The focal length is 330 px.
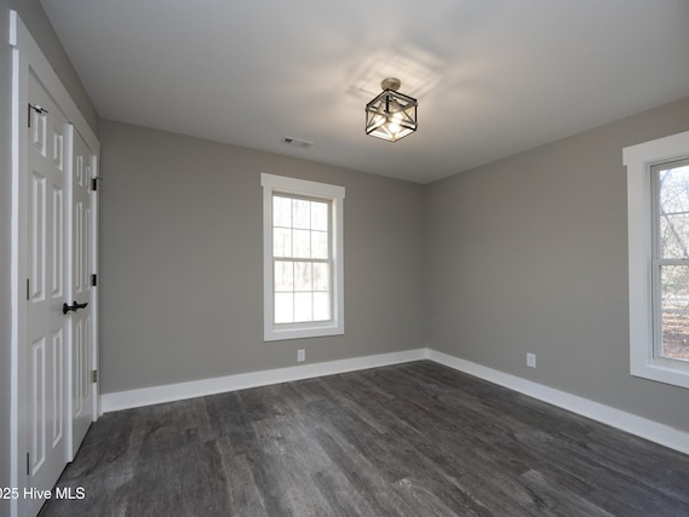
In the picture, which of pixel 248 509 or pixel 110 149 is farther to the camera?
pixel 110 149

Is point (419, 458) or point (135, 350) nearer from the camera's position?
point (419, 458)

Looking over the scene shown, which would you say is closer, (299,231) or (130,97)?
(130,97)

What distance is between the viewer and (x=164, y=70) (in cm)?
224

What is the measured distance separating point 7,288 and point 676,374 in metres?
3.94

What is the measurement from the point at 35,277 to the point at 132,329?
1.53 metres

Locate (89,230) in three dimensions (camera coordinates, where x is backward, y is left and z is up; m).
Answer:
(-2.66, 1.96, 0.22)

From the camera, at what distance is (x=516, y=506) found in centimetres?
170

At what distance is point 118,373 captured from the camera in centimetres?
301

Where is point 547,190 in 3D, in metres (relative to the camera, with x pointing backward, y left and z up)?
(-3.15, -2.02, 0.67)

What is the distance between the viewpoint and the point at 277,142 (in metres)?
3.40

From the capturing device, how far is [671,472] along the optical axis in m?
1.95

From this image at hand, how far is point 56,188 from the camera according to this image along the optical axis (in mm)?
1961

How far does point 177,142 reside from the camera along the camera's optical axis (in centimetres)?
327

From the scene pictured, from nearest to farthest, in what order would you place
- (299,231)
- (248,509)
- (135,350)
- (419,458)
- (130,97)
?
(248,509)
(419,458)
(130,97)
(135,350)
(299,231)

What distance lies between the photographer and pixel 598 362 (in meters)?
2.72

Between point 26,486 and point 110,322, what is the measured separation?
1626 mm

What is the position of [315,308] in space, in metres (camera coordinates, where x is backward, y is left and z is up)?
(-4.03, 0.34, -0.60)

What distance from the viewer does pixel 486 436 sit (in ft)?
7.98

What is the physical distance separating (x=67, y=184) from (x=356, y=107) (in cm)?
202

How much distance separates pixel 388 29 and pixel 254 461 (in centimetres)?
273

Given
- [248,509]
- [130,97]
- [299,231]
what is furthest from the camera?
[299,231]

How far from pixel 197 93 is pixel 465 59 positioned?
1900 millimetres
